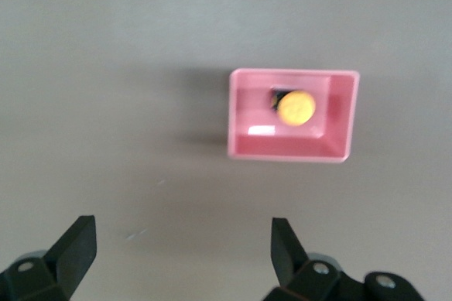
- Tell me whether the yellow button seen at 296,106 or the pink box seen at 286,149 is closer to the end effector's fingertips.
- The yellow button.
